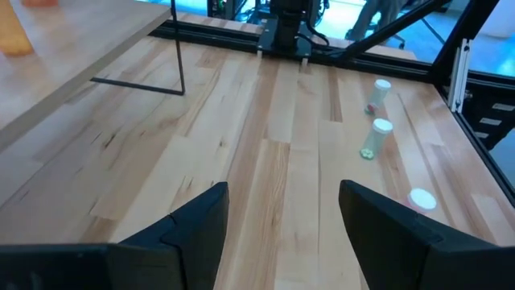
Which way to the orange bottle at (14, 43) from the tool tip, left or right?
left
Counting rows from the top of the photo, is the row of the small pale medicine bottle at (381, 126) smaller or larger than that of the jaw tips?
smaller
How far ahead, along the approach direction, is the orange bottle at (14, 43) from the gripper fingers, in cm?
14.8
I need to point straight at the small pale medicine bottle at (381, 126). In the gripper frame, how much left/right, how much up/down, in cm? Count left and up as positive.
[-16.0, -4.1]
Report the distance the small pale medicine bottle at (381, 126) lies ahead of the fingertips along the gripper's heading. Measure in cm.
25.8
